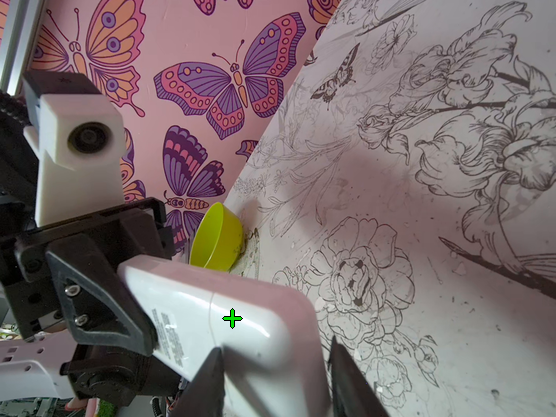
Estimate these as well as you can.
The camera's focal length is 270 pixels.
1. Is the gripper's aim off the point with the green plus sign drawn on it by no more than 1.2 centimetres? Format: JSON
{"estimate": false}
